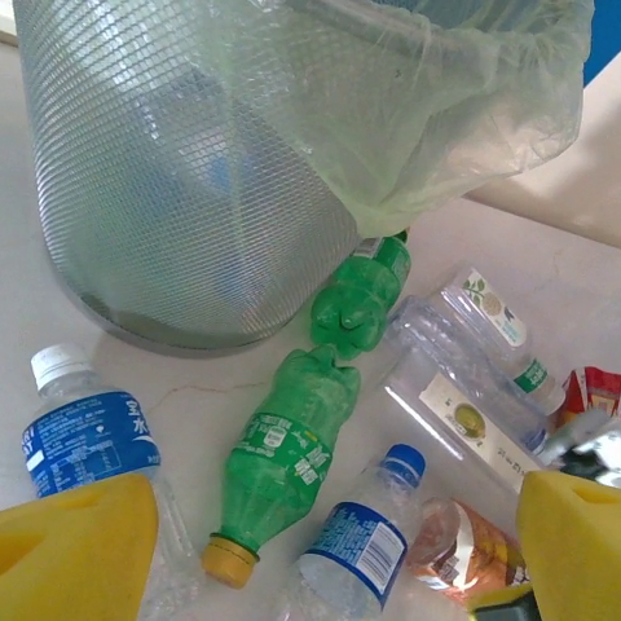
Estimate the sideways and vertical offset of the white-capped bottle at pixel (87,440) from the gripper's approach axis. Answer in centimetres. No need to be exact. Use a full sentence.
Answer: The in-plane displacement from the gripper axis to the white-capped bottle at pixel (87,440) amounts to 13 centimeters to the left and 10 centimeters down.
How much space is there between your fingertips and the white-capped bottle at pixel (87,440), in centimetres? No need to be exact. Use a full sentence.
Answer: Right now, the white-capped bottle at pixel (87,440) is 21 centimeters from the gripper tips.
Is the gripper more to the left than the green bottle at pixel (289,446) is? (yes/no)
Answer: No
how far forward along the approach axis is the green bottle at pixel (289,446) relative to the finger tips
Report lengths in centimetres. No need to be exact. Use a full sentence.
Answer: In the gripper's forward direction, the gap from the tips to the green bottle at pixel (289,446) measures 17 centimeters.
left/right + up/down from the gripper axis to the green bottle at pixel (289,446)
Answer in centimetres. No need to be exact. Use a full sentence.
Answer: The sideways and vertical offset from the gripper's axis to the green bottle at pixel (289,446) is 3 centimeters to the left and 14 centimeters down.
